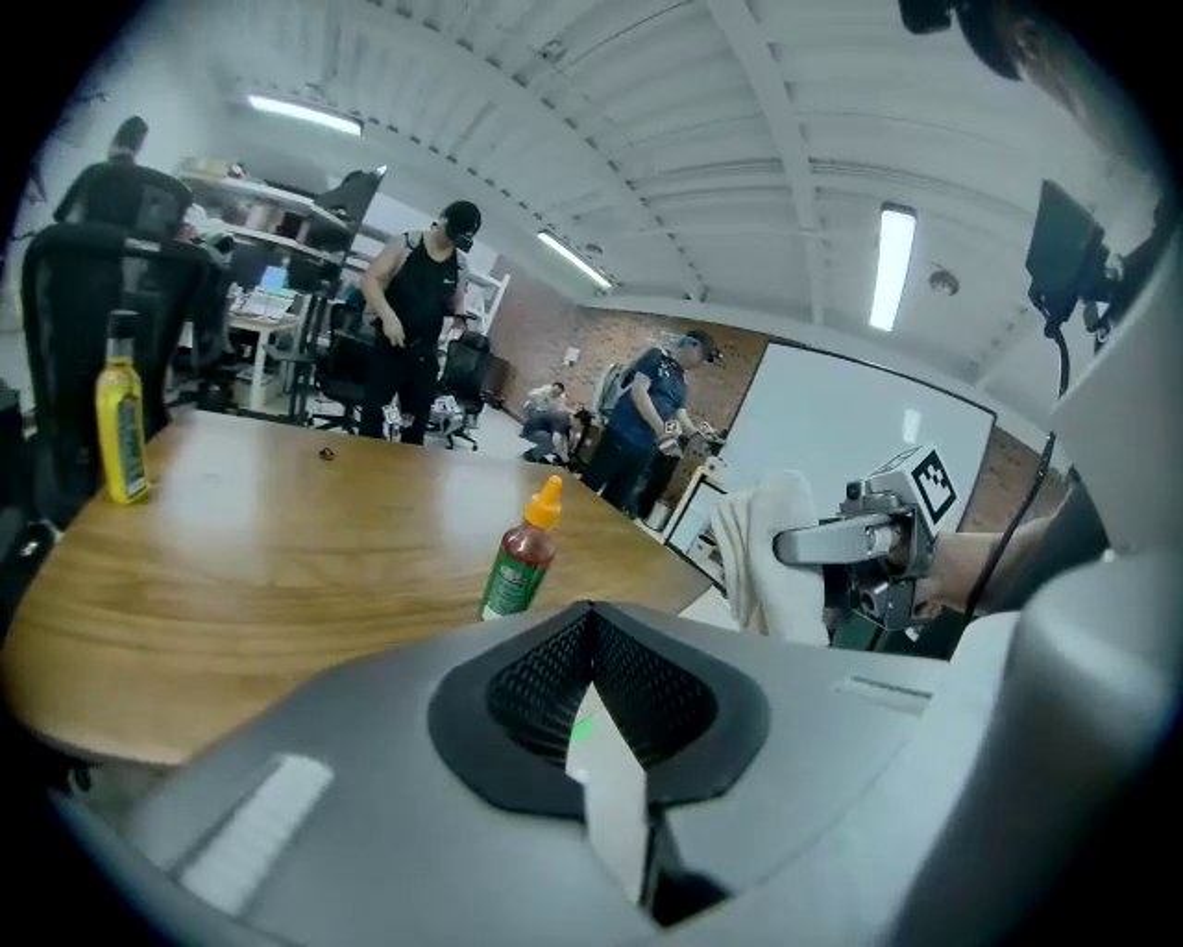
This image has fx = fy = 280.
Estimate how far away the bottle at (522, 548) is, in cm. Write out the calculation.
Actual size ~ 5.0 cm
Opposite edges: (501, 541), (552, 558)
Size in pixels = sqrt((552 - 501)**2 + (558 - 541)**2) = 54 px
Distance from the camera = focal length * actual size / size in pixels = 280 * 5.0 / 54 = 25.9 cm
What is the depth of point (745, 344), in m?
2.803
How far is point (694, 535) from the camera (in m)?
2.567
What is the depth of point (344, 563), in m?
0.240
